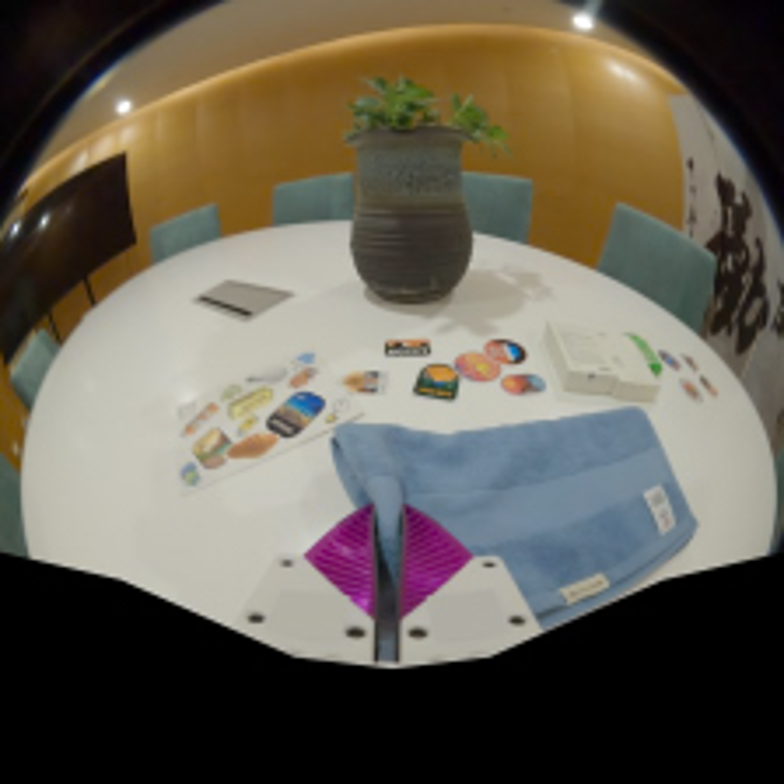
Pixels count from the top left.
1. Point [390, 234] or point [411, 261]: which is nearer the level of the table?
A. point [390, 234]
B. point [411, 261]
B.
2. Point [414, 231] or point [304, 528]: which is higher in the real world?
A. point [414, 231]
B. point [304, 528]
A.
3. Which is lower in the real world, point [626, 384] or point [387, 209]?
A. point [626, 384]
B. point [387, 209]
A.
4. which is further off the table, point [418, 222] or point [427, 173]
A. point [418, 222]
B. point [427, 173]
B.
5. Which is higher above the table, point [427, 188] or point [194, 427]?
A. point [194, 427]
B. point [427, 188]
B.
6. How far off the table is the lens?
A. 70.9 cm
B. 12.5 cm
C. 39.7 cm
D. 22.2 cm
D.
